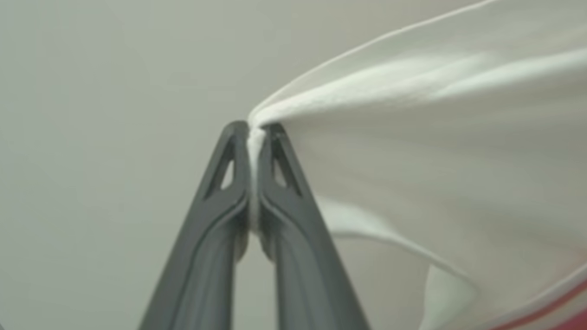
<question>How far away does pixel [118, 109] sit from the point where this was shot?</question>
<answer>13.3 inches</answer>
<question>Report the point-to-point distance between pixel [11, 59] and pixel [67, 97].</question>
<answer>2.3 inches</answer>
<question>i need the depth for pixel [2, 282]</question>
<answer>14.8 inches</answer>
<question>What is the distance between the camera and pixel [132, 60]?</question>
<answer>13.0 inches</answer>
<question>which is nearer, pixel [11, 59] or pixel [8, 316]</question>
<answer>pixel [11, 59]</answer>
